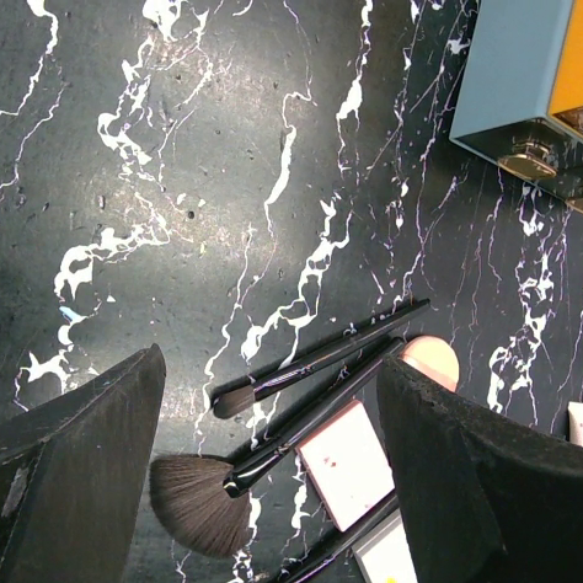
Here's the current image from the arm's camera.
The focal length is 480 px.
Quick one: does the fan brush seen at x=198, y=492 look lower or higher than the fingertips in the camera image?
The fan brush seen at x=198, y=492 is lower in the camera image.
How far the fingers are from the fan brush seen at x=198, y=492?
Around 15.6 cm, I'd say.
